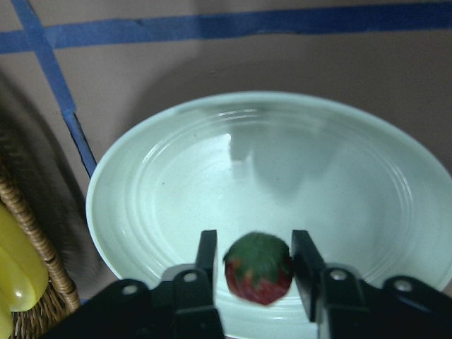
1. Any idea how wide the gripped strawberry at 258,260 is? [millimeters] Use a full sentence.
The gripped strawberry at 258,260 is approximately 30 mm in width.
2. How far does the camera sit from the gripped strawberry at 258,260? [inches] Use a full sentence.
The distance from the camera to the gripped strawberry at 258,260 is 5.3 in.
